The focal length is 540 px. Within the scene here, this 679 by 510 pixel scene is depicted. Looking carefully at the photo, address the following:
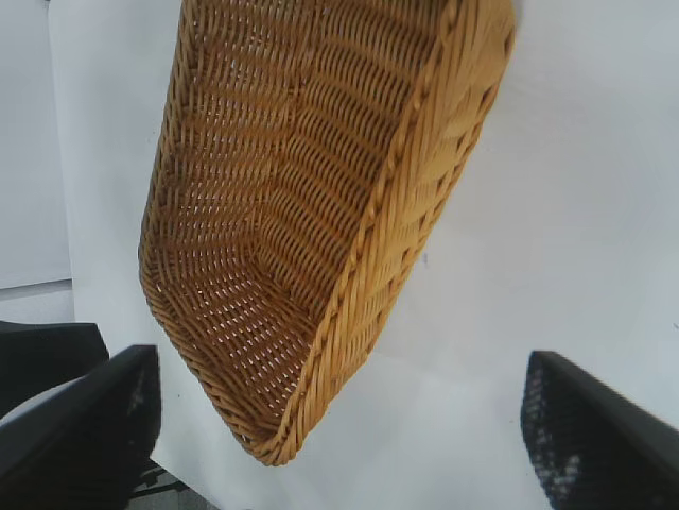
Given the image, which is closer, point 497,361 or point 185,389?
point 497,361

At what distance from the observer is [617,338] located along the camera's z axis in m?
0.23

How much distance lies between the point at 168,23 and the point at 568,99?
1.207ft

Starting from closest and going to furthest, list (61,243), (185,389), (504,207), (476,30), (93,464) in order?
(93,464), (476,30), (504,207), (185,389), (61,243)

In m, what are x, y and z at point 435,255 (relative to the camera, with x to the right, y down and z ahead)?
(0.050, 0.007, 0.296)

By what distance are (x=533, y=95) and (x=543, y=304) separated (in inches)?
3.83

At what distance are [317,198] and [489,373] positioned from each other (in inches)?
5.95

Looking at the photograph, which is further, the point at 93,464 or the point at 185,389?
the point at 185,389

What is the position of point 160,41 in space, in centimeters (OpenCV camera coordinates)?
(-16.3, -17.9, 49.0)

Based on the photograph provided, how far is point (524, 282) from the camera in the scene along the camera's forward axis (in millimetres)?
262

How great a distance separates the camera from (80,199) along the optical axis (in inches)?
25.61

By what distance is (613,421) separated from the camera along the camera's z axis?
0.09 metres

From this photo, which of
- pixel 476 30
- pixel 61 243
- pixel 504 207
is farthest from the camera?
pixel 61 243

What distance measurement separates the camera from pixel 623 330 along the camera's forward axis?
23.3 cm

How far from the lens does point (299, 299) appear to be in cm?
36.7

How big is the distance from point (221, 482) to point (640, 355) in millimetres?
380

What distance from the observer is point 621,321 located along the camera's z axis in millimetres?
233

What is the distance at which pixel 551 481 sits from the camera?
0.11m

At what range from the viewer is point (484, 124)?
0.887ft

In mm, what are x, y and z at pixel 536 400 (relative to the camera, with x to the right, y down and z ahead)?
(40, 33, 114)

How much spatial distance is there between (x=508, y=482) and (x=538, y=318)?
0.289 ft

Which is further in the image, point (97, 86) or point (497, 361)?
point (97, 86)

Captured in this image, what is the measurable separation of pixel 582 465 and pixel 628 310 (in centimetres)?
15.6
